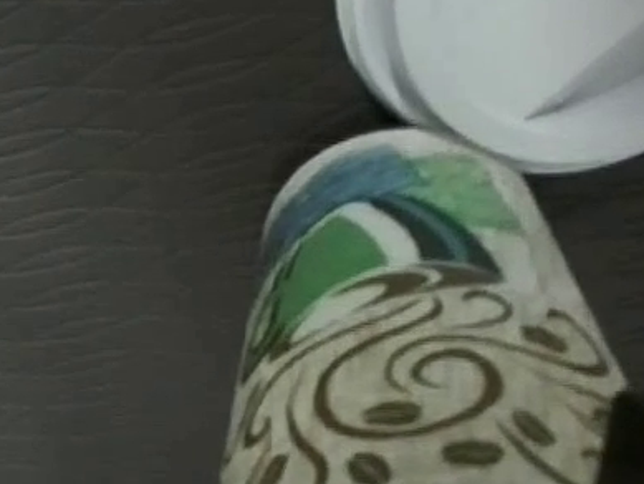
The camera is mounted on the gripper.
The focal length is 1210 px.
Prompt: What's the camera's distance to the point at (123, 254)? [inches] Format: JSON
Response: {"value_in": 11.3}

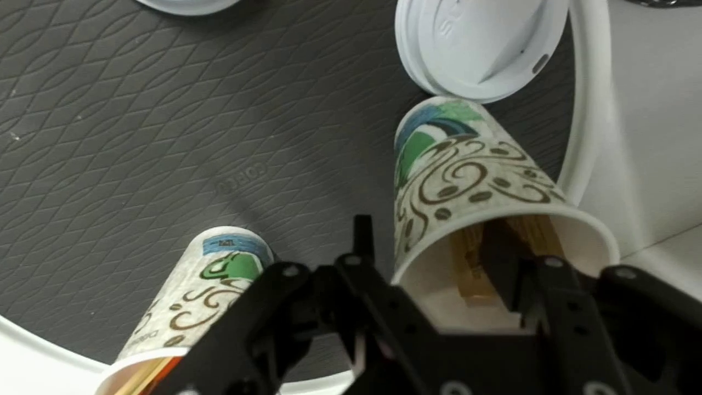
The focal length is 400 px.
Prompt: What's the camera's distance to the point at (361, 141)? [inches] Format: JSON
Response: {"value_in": 9.9}

